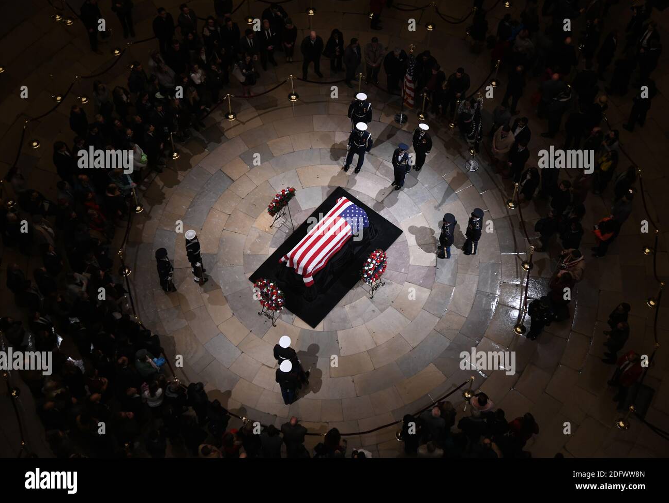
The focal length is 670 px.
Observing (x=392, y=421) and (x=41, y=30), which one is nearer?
(x=392, y=421)

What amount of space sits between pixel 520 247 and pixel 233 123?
9.14m

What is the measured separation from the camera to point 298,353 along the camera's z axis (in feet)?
53.9

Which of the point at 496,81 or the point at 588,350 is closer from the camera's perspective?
the point at 588,350

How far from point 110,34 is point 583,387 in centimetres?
1746

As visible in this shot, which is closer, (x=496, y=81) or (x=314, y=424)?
(x=314, y=424)

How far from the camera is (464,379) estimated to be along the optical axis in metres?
16.0

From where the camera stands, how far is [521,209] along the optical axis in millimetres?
18496

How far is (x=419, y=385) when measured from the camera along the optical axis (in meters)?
15.9

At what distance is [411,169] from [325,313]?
5.35 meters

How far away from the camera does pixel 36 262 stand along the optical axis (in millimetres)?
16975

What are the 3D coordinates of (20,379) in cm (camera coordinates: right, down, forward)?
(-723, 294, 1540)

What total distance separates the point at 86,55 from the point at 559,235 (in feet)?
50.1

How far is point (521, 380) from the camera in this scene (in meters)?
15.8

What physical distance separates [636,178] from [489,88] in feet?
17.1

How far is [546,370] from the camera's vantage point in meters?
15.9

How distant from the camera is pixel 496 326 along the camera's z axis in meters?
16.7

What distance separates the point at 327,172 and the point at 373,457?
27.1ft

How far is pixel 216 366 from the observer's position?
16097 millimetres

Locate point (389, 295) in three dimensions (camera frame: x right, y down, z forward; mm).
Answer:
(1404, 1145, 17187)

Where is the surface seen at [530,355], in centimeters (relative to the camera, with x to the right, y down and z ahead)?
(473, 252, 1614)
